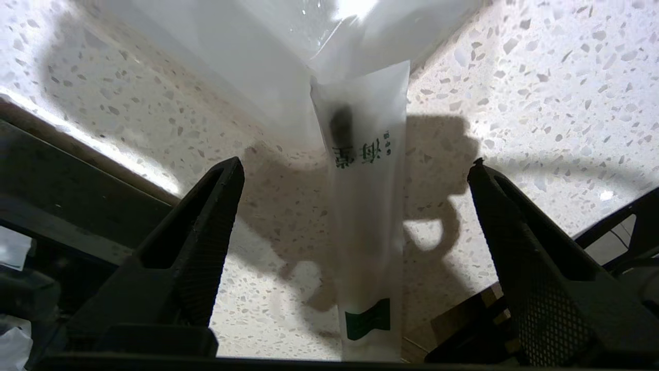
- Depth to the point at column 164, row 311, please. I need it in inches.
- Estimated at 3 in.
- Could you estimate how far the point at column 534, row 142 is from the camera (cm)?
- 14 cm, roughly.
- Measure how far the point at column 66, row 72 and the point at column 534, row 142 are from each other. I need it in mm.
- ~188 mm
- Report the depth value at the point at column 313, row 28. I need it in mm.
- The camera is 120 mm from the point at column 313, row 28.
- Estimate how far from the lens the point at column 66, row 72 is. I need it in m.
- It's about 0.12 m away.
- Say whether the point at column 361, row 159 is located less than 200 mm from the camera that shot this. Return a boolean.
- True
